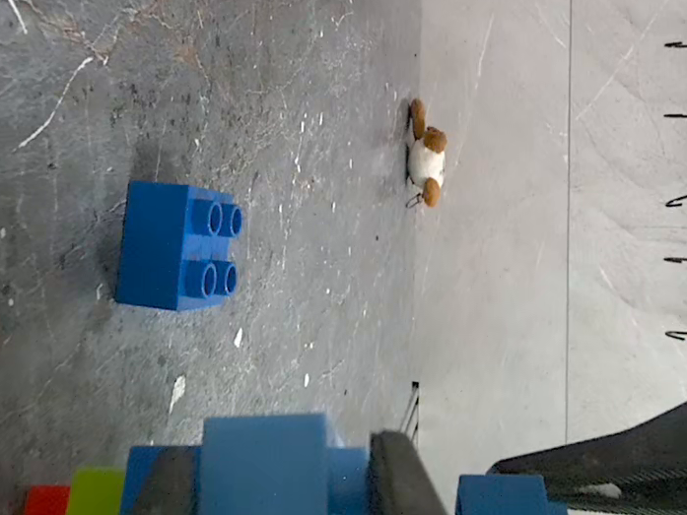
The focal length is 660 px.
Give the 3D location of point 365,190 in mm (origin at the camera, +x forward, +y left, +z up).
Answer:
(508, -15, 51)

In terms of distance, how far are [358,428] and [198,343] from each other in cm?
31.2

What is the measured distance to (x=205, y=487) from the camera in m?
0.096

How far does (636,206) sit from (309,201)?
22.57 inches

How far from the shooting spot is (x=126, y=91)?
173mm

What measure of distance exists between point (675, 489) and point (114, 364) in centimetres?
14.8

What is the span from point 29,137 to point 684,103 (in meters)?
0.799

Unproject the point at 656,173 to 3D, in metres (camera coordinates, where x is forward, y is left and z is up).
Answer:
(0.798, -0.356, 0.097)

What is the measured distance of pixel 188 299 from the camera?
0.599 feet

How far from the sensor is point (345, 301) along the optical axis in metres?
0.463

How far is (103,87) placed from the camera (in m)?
0.162

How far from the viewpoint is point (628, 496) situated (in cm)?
19.0

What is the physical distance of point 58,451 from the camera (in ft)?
0.538

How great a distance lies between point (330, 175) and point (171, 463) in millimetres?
318

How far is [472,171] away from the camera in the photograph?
33.19 inches

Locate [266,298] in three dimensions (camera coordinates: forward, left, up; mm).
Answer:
(303, 36, -15)

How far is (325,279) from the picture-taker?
0.406 metres

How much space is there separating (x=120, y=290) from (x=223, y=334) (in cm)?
8.1
